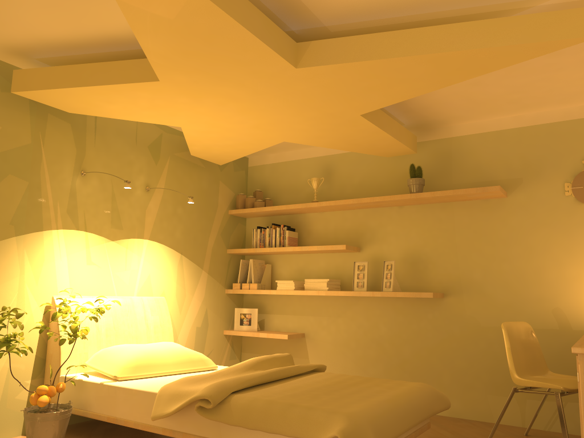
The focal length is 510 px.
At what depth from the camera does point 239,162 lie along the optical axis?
537cm

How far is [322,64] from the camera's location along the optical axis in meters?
2.72

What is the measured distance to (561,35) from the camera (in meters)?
2.40

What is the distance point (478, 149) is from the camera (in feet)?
13.8

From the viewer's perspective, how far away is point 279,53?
2.61 metres

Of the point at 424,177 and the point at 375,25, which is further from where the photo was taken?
the point at 424,177

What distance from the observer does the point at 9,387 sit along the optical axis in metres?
3.21

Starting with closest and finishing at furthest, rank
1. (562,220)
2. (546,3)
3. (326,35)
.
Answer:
1. (546,3)
2. (326,35)
3. (562,220)

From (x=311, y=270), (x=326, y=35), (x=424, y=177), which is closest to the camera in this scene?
(x=326, y=35)

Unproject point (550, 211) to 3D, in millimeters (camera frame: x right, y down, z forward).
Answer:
(1963, -59, 3848)

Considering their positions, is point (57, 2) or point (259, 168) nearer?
point (57, 2)

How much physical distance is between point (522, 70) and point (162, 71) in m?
2.26

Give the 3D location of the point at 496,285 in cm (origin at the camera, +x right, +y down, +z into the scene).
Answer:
(161, 52, 398)

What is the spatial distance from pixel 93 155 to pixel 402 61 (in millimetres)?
2431

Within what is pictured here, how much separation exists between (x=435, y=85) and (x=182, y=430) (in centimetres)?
237

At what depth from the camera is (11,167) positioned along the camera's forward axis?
10.8 ft

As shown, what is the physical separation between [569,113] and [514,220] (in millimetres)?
908

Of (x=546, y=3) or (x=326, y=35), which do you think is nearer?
(x=546, y=3)

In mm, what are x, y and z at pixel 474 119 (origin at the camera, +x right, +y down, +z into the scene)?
(1512, -823, 4183)

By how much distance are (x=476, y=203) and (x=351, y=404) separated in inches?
93.2

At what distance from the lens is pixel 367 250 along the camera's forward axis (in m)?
4.61

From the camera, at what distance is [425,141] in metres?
4.45

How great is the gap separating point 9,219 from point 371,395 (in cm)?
250
